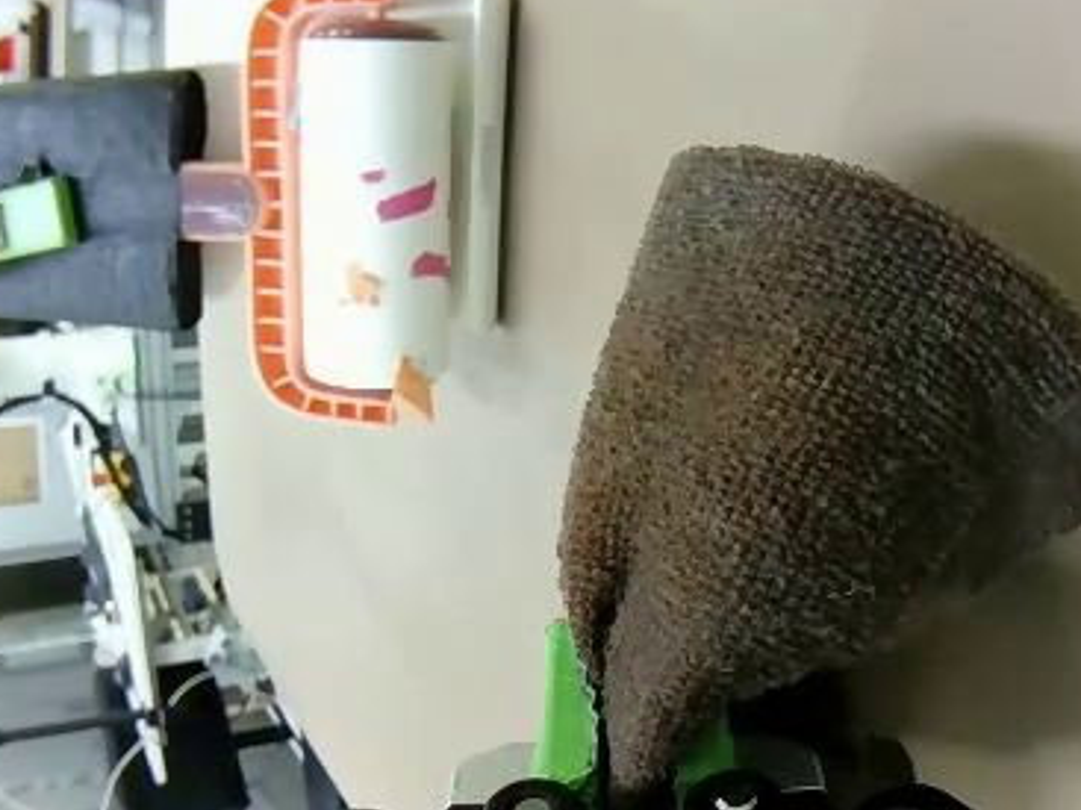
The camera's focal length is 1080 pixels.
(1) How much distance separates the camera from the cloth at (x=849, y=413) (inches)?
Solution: 4.5 in
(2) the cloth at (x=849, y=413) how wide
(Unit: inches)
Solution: 2.5 in
